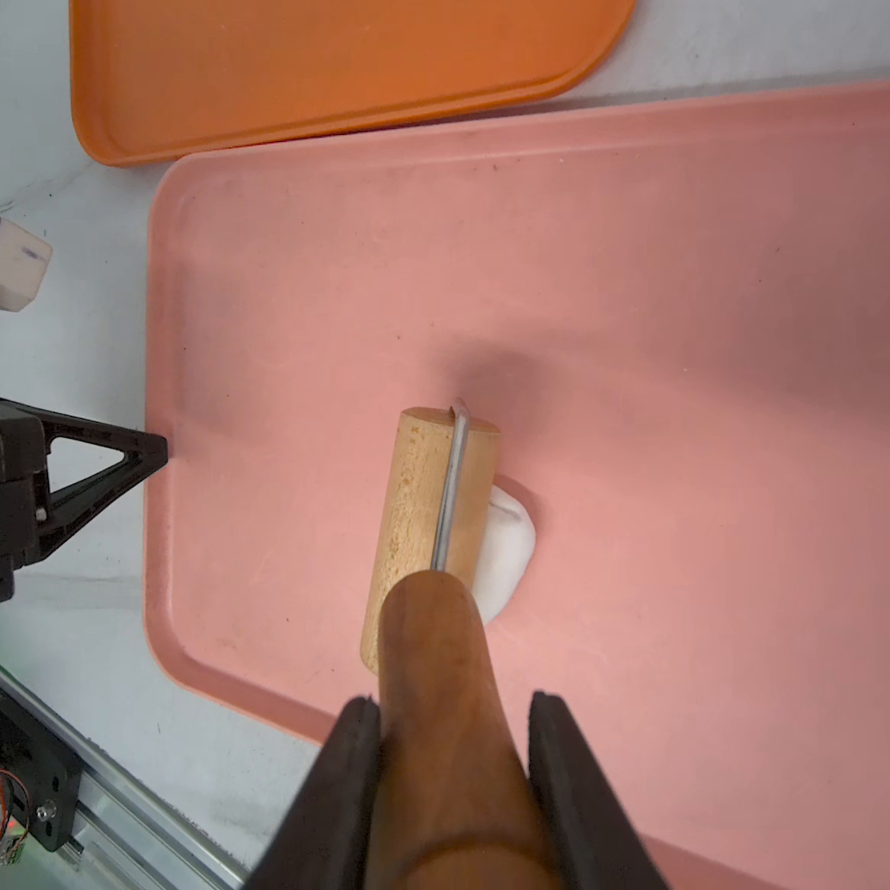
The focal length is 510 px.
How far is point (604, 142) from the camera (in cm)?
19.7
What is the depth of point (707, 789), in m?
0.20
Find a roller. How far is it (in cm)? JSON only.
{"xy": [427, 529], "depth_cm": 17.6}
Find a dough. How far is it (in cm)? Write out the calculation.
Position in the image: (510, 549)
Edges: (493, 619), (516, 500)
Size in the image = sqrt((516 - 493)^2 + (619 - 500)^2) = 121 px
Physical size ≈ 4.8 cm
Distance from the camera = focal length * physical size / size in the image = 510 * 4.8 / 121 = 20.2 cm
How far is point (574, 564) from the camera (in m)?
0.21
